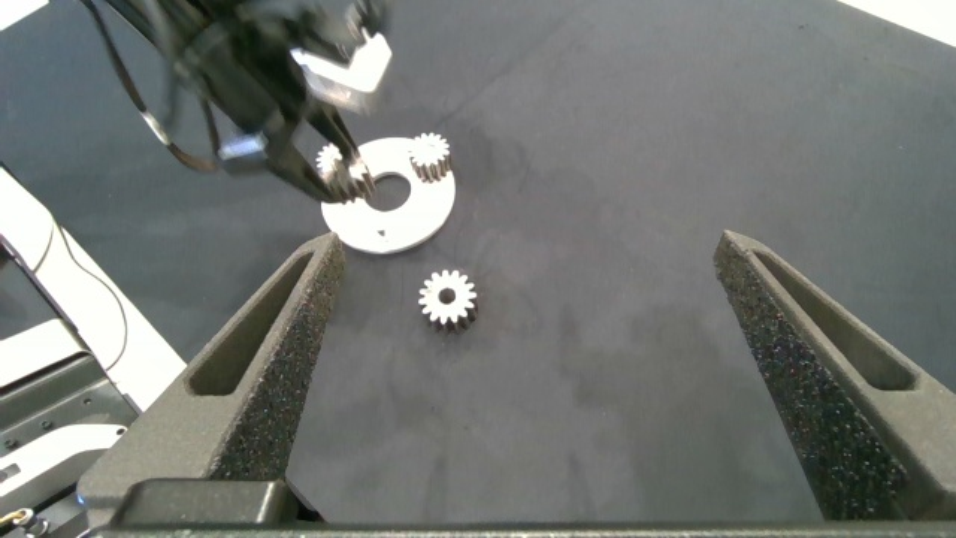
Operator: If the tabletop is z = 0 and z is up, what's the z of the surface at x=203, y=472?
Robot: Its height is 353 millimetres.
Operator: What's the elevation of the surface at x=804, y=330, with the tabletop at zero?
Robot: Its height is 333 millimetres.
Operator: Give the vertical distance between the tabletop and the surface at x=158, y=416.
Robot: It's 350 millimetres up.
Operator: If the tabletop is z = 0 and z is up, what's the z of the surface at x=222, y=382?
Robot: It's 341 millimetres up.
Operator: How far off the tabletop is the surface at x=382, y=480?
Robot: Its height is 0 millimetres.
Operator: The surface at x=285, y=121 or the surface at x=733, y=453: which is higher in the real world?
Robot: It's the surface at x=285, y=121.
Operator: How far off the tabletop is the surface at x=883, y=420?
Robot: It's 346 millimetres up.
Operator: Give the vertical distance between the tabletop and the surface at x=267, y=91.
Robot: Its height is 200 millimetres.
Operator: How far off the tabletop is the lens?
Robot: The camera is at 423 millimetres.
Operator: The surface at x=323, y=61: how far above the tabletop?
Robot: Its height is 206 millimetres.
